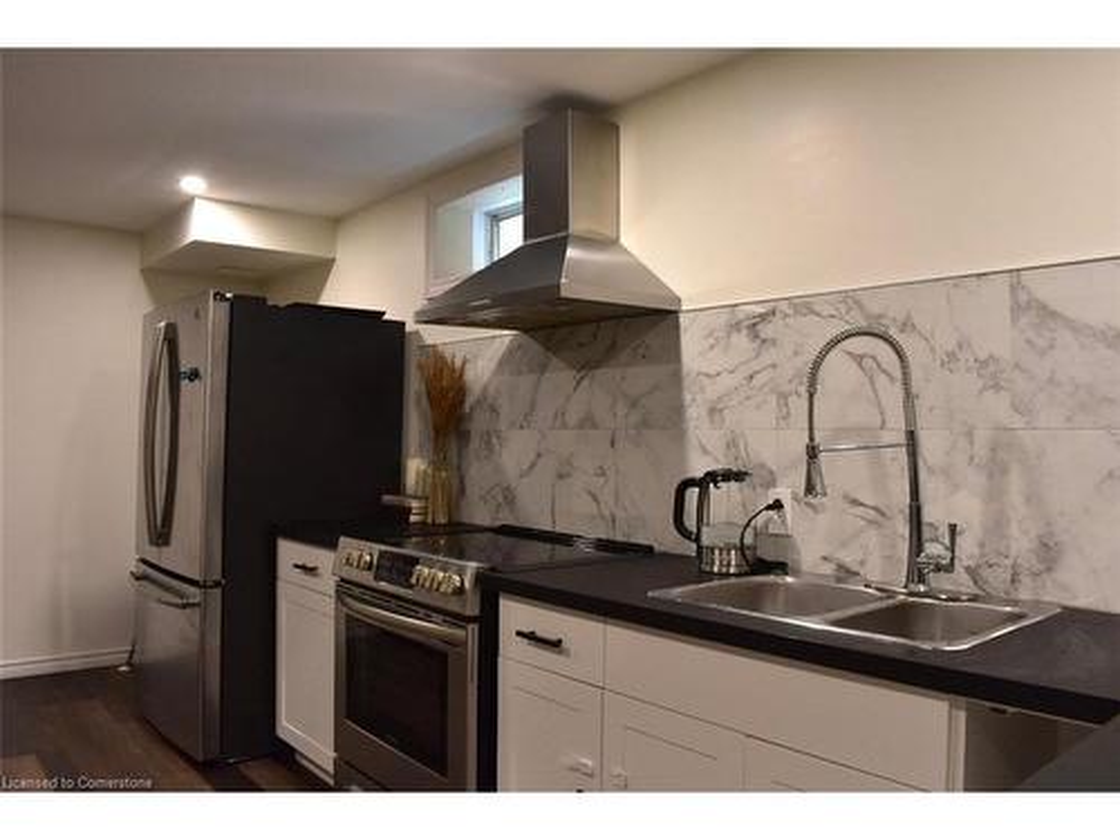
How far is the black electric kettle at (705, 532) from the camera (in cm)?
239.3
